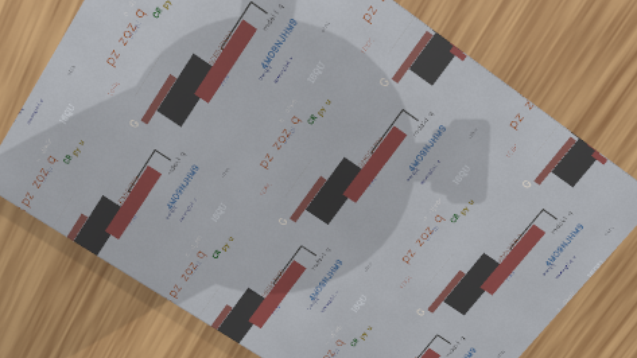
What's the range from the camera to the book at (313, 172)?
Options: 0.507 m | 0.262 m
0.262 m
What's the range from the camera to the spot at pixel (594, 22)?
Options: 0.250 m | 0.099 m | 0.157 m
0.250 m
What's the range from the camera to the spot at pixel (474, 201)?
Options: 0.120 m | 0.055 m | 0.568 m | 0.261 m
0.261 m
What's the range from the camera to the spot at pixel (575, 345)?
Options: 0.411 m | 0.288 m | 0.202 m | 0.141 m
0.288 m
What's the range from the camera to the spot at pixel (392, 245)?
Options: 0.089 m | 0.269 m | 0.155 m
0.269 m
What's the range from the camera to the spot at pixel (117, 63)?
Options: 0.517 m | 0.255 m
0.255 m
